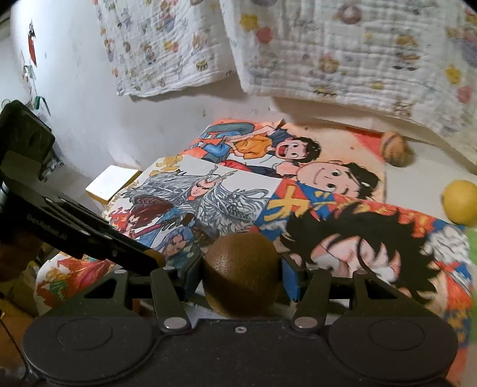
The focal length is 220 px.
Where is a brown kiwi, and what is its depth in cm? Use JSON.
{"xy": [241, 278], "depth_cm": 12.9}
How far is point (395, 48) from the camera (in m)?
0.19
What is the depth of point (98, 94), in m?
0.75
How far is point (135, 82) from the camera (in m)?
0.55
